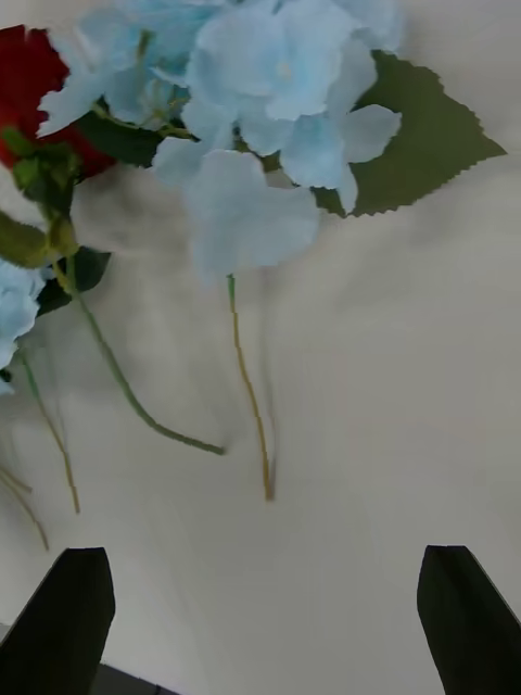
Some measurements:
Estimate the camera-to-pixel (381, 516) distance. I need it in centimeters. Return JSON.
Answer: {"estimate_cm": 27.8}
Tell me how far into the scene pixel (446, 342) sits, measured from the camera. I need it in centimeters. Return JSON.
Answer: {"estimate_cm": 22.5}
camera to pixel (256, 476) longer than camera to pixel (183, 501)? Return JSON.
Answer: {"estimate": false}
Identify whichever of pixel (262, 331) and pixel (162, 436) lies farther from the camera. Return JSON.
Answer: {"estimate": "pixel (162, 436)"}
